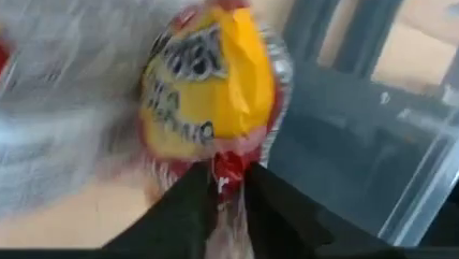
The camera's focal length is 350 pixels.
### How far to the left or right of where the gripper is pointing is the red packet at x=209, y=90? Give it in m.
0.007 metres to the left

### Up or down, and how much, to bring the fingers in line with the red packet at x=209, y=90 in the wrist camera picture?
A. 0.027 metres down B. 0.027 metres up
B

